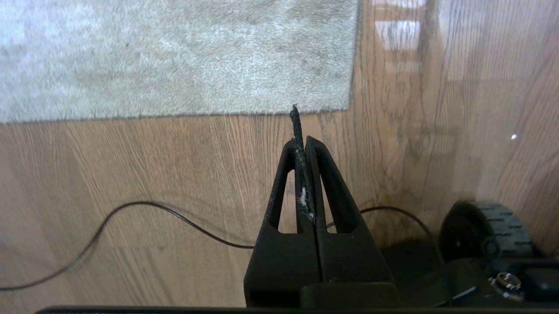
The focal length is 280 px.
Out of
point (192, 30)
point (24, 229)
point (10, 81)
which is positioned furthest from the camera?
point (24, 229)

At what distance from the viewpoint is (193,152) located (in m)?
0.50

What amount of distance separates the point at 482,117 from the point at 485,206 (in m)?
0.14

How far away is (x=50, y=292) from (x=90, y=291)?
0.09 meters

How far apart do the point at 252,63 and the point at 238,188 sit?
226mm

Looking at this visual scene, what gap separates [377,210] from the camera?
54.2cm

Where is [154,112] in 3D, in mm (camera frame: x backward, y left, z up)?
(-460, 205, 83)

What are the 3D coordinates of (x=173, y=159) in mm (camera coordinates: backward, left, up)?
(-505, 191, 7)

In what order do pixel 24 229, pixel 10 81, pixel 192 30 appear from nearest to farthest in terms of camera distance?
pixel 192 30 → pixel 10 81 → pixel 24 229

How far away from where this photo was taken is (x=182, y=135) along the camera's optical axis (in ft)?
1.59

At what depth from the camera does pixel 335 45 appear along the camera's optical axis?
15.98 inches

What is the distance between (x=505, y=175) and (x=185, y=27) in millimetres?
587

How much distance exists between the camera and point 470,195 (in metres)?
0.52

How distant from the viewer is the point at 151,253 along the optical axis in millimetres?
599

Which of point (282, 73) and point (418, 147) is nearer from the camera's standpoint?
point (282, 73)

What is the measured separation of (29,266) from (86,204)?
0.773 ft

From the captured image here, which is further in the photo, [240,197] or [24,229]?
[24,229]

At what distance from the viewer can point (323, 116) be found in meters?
0.47

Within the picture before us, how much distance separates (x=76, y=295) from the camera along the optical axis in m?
0.66

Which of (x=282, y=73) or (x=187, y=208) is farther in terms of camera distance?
(x=187, y=208)

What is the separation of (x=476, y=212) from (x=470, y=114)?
0.522 feet

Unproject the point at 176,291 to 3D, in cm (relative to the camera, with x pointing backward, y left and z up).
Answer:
(-64.5, 23.8, -29.3)

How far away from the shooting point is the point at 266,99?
43.7cm
